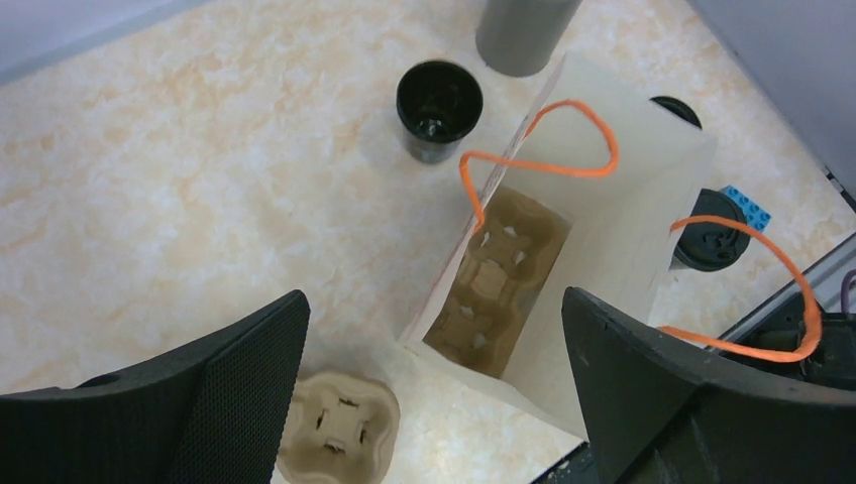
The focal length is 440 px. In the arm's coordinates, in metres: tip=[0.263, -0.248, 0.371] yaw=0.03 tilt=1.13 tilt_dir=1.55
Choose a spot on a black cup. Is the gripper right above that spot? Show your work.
Black cup: pixel (438, 96)
Spot straight below the gripper: (401, 340)
Gap right in the picture ≈ 0.035 m
Gap up in the picture ≈ 0.272 m
Picture right, in the arm's axes = (cos(yaw), sin(yaw)) = (cos(0.03), sin(0.03)) = (1.000, 0.030)
Picture up, in the arm's axes = (-sin(yaw), cos(yaw)) = (-0.030, 1.000)
Move = gap right × picture right + gap up × picture up = 0.035 × (1.000, 0.030) + 0.272 × (-0.030, 1.000) = (0.027, 0.273) m
Target = tip + move = (0.263, -0.248) + (0.027, 0.273) = (0.290, 0.025) m
Length of the move = √(0.027² + 0.273²) = 0.274 m
Lined up (within 0.02 m)? 0.274 ≥ 0.02, so no
